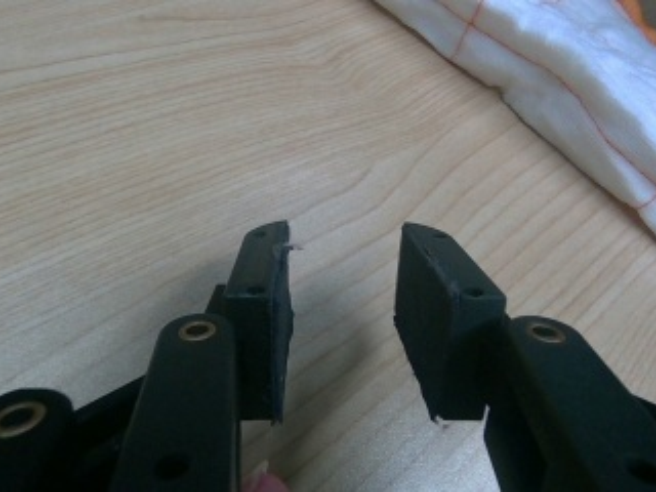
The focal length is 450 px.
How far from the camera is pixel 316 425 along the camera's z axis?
0.342ft

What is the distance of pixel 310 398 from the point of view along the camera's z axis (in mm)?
107

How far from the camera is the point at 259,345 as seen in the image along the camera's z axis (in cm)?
7.5

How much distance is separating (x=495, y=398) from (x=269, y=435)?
0.052 metres

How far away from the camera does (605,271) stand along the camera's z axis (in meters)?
0.151

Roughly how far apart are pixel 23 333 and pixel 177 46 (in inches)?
4.35

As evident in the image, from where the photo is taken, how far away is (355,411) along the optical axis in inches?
4.25

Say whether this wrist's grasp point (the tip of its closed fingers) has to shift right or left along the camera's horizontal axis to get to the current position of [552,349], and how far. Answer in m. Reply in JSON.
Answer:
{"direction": "right", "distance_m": 0.030}

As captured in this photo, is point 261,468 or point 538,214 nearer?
point 261,468

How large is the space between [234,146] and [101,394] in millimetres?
81

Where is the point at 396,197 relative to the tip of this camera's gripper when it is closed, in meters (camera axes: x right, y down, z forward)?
(0.019, -0.023, 0.031)

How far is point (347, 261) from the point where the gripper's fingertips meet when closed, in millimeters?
15

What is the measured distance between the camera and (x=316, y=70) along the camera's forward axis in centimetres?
16.7

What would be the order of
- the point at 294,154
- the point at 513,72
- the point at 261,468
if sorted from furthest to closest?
the point at 513,72 → the point at 294,154 → the point at 261,468

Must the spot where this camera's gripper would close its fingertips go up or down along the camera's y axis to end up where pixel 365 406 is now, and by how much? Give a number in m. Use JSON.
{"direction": "down", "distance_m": 0.032}

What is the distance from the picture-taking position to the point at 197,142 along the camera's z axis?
0.137 metres

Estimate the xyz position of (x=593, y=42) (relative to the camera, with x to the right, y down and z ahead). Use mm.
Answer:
(96, -74, 165)

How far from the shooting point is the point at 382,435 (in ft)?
0.350

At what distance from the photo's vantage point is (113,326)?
0.340 feet

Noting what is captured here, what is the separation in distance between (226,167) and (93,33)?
0.073m

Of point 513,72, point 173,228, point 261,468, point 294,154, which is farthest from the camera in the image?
point 513,72

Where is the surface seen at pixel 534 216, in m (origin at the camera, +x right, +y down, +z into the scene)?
(0.070, -0.010, 0.156)

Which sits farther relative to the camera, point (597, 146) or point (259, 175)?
point (597, 146)

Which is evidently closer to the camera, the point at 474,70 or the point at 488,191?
the point at 488,191

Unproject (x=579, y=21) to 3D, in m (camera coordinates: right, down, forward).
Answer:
(0.124, -0.111, 0.225)

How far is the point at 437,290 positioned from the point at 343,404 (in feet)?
0.144

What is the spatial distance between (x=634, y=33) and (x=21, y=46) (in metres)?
0.280
